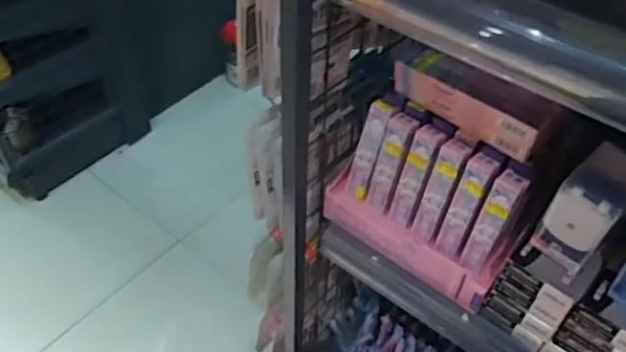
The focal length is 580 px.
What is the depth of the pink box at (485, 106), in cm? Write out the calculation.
Edge pixels: (394, 62), (537, 135)
Actual size ~ 16.0 cm
Size in the image = sqrt((537 - 394)**2 + (135 - 62)**2) = 161 px
Depth = focal length * actual size / size in the image = 580 * 16.0 / 161 = 57.6 cm
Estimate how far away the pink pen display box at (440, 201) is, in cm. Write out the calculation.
Edge pixels: (355, 150), (516, 240)
Actual size ~ 20.1 cm
Size in the image = sqrt((516 - 355)**2 + (240 - 150)**2) = 184 px
Depth = focal length * actual size / size in the image = 580 * 20.1 / 184 = 63.4 cm
